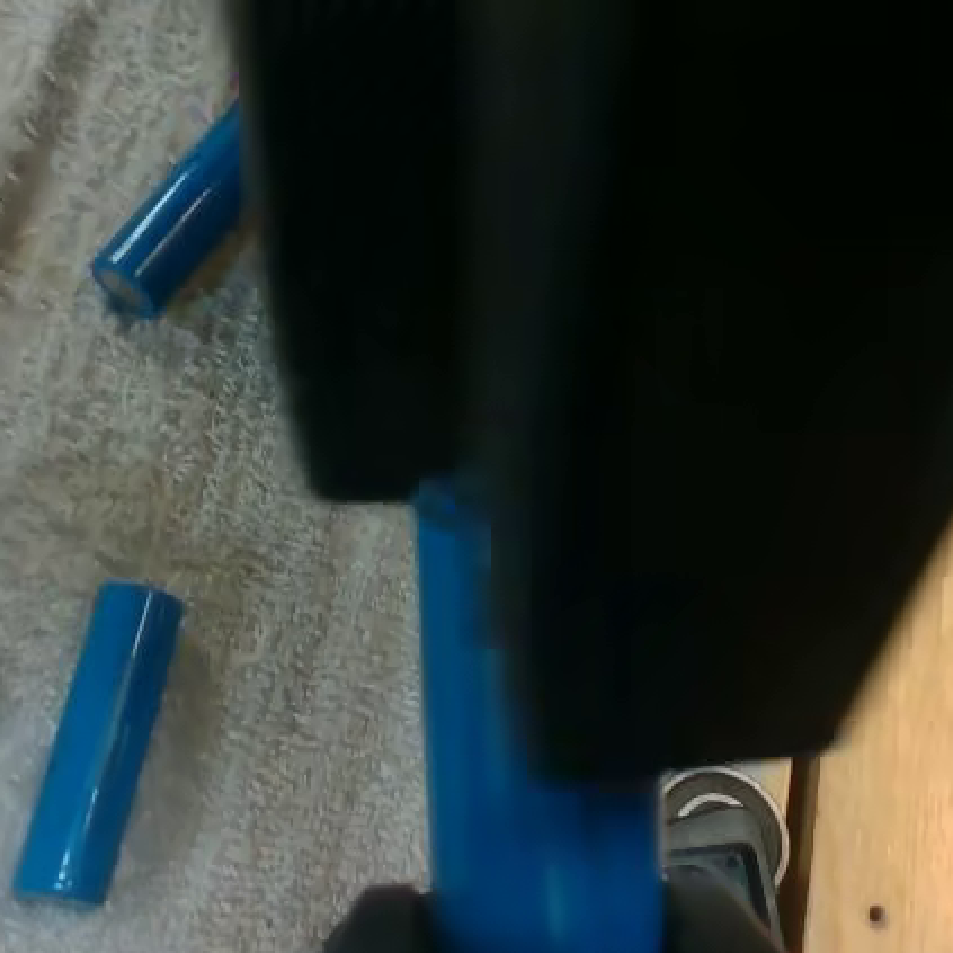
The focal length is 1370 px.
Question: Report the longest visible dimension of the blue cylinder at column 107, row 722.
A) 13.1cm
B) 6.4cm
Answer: B

